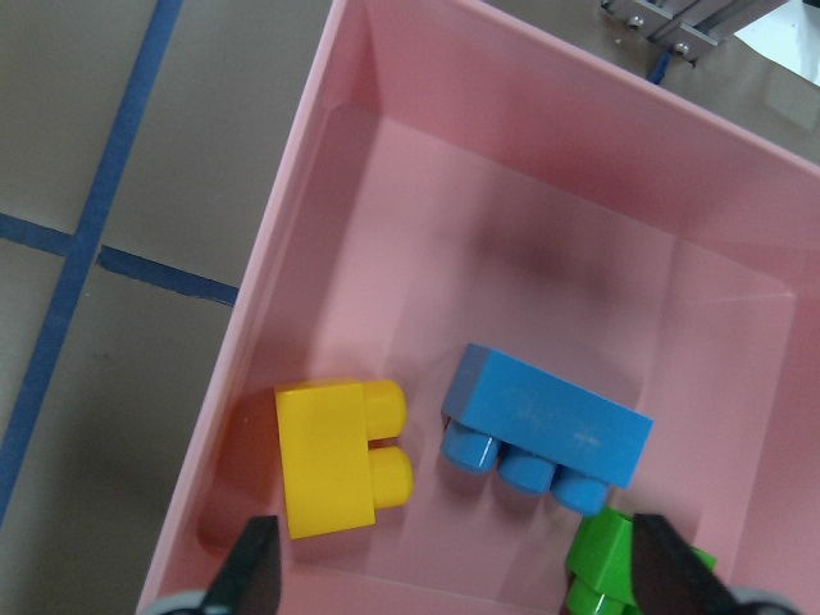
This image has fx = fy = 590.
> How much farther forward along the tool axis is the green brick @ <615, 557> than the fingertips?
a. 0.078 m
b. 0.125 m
b
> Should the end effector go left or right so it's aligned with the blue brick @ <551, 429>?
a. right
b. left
a
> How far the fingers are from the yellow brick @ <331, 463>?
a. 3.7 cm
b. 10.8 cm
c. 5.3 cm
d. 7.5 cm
b
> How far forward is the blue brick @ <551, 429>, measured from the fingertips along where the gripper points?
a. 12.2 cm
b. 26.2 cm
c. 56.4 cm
a
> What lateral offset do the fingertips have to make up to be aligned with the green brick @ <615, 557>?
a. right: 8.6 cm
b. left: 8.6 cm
a
